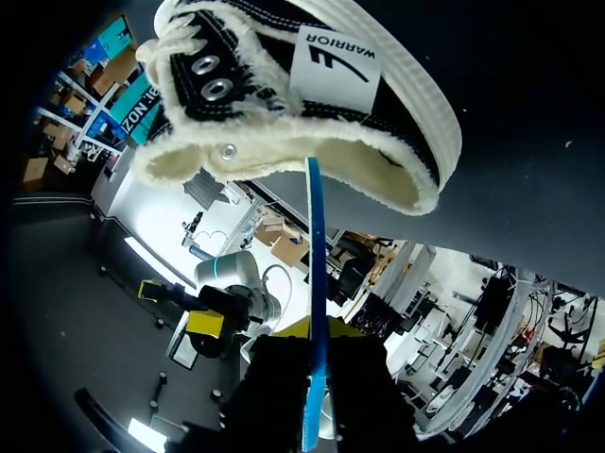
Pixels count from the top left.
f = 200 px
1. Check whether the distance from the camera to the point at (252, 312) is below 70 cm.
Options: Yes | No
Yes
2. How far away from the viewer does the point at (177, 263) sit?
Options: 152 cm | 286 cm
286 cm
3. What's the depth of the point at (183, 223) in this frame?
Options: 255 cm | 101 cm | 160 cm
160 cm
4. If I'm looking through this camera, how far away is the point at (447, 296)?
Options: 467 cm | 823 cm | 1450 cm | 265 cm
265 cm
